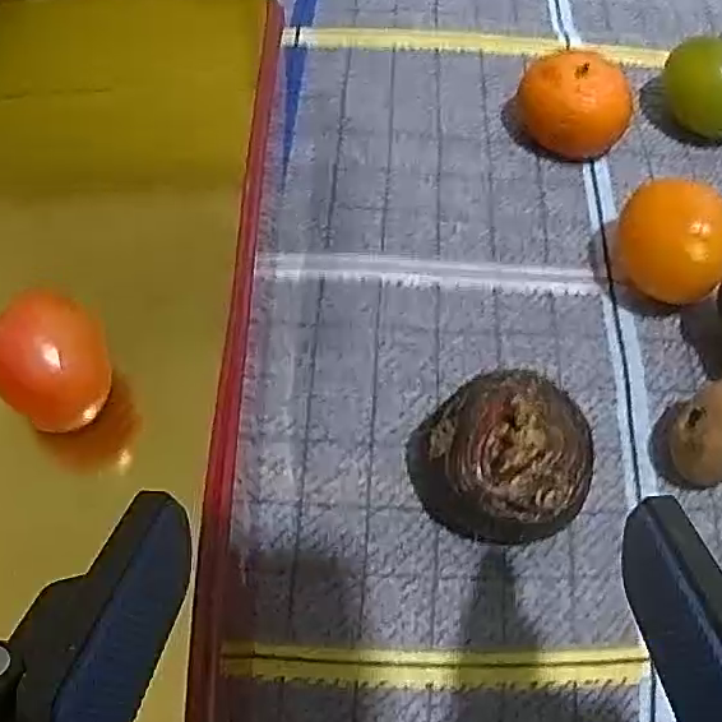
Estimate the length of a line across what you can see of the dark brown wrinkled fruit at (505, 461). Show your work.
Physical size ≈ 3.9 cm
Endpoints: (444, 400), (567, 523)
Size in the image = sqrt((567 - 444)^2 + (523 - 400)^2) = 174 px
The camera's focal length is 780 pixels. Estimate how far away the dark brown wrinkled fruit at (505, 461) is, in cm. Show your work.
Depth = focal length * physical size / size in the image = 780 * 3.9 / 174 = 17.5 cm
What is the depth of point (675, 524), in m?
0.102
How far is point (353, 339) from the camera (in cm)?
21.0
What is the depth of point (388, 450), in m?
0.191
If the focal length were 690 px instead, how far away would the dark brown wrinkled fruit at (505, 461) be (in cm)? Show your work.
Depth = focal length * physical size / size in the image = 690 * 3.9 / 174 = 15.5 cm
